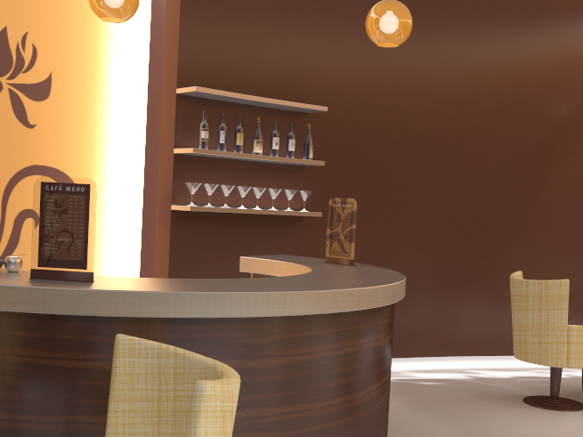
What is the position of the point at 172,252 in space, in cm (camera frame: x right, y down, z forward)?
(-90, 26, 597)

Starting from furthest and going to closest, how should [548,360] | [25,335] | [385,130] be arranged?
[385,130] > [548,360] > [25,335]

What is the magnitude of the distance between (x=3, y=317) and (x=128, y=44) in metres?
3.95

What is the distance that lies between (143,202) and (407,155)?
2.46 m

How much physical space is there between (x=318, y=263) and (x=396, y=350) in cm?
266

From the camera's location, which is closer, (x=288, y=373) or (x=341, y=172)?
(x=288, y=373)

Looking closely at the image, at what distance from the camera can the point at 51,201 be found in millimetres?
3188

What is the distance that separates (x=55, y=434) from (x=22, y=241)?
3.15 m

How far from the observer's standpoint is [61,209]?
3.18 m

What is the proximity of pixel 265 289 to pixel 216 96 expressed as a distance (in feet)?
10.1

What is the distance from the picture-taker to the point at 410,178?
284 inches

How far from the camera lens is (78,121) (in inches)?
244

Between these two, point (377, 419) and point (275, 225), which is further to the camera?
point (275, 225)

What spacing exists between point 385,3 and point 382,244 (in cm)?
270

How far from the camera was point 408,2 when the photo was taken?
23.4ft

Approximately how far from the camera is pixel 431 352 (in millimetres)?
7364

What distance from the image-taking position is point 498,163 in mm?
7533

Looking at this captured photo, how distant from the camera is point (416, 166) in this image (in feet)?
23.7

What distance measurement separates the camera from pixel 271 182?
6.53m

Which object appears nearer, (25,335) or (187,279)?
(25,335)

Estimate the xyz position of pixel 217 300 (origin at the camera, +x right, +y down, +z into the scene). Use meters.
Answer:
(-0.28, 0.32, 3.04)

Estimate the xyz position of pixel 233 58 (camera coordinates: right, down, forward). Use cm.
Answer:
(-45, -126, 626)

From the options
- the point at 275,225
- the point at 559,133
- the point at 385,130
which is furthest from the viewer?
the point at 559,133
